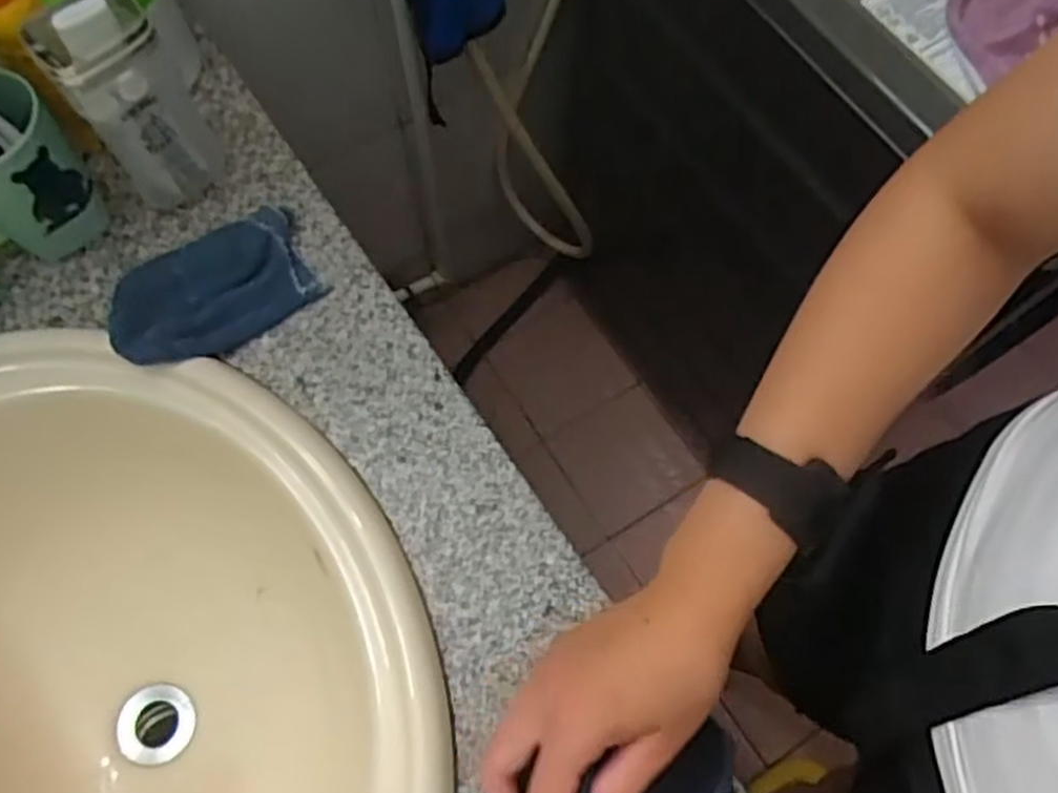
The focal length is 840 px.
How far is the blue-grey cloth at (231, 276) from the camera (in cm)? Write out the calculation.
Edge pixels: (111, 344), (300, 254)
Real size: about 14.9 cm
Size in the image = sqrt((300 - 111)^2 + (344 - 254)^2) = 209 px
Distance = focal length * real size / size in the image = 840 * 14.9 / 209 = 59.9 cm
